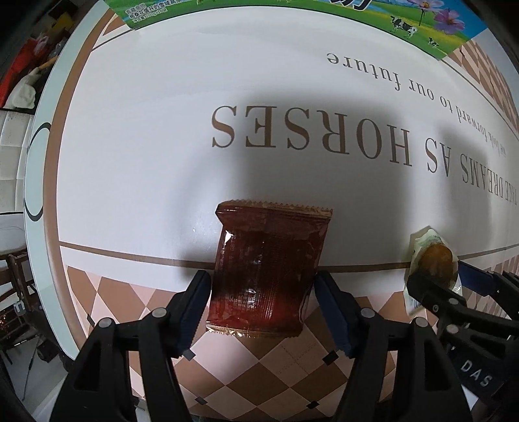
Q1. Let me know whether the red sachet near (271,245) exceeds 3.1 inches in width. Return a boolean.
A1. false

